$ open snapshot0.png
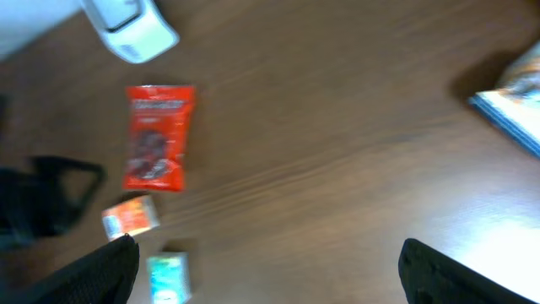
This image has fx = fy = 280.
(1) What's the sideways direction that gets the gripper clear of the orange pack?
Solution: right
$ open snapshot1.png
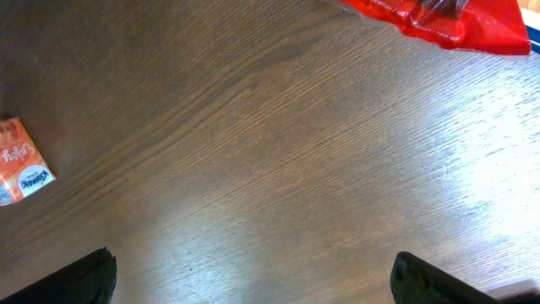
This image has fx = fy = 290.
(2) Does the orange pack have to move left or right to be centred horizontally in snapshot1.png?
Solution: right
